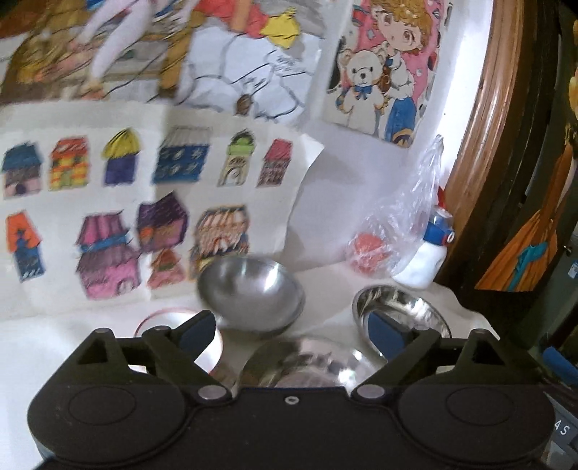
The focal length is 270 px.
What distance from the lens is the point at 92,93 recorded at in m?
0.156

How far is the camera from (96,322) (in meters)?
0.245

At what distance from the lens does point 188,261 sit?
1.046 feet

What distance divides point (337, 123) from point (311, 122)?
46 mm

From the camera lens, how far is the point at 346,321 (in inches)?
14.78

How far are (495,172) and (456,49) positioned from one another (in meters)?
0.292

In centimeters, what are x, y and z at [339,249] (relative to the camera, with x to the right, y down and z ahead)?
(8.8, 0.1, 49.8)

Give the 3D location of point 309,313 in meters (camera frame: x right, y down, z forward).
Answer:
(0.024, 0.091, 0.371)

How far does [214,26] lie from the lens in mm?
183

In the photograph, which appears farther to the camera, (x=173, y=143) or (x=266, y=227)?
(x=266, y=227)

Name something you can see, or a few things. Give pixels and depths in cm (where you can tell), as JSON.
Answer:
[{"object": "deep steel bowl", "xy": [251, 291], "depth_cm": 33.6}, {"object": "dish", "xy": [400, 315]}, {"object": "red-rimmed plate", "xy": [209, 347]}]

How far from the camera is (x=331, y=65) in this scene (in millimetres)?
278

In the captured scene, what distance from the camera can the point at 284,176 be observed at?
0.341 meters

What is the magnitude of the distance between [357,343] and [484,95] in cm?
54.2

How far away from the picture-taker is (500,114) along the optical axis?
0.369m

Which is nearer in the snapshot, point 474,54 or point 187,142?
point 187,142

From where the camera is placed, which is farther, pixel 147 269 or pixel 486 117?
pixel 486 117

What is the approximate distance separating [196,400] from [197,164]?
0.832 ft
